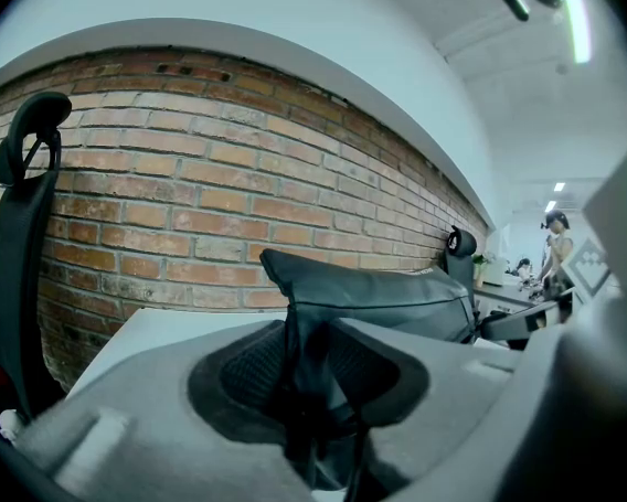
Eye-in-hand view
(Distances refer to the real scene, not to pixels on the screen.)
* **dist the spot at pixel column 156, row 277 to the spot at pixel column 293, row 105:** 57.5 cm.
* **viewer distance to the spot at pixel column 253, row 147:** 35.4 cm.
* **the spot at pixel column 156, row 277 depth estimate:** 28.8 cm.
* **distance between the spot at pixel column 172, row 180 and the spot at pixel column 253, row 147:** 20.7 cm.
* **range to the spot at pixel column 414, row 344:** 6.1 cm.
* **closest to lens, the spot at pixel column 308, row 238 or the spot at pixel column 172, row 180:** The spot at pixel column 172, row 180.
